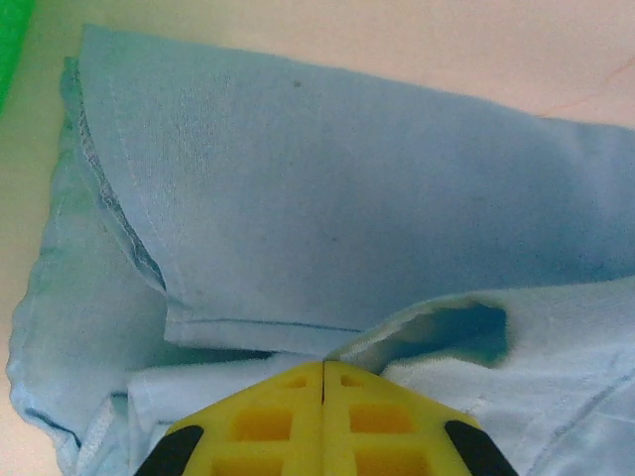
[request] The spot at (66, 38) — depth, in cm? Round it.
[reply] 15cm
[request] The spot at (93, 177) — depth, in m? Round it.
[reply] 0.15m
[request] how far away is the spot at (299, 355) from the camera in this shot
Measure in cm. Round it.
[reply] 16cm
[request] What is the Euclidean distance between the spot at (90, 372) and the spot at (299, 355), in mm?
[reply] 92mm
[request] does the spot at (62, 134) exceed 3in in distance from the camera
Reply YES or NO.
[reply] YES
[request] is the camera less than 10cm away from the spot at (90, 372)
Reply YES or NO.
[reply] NO
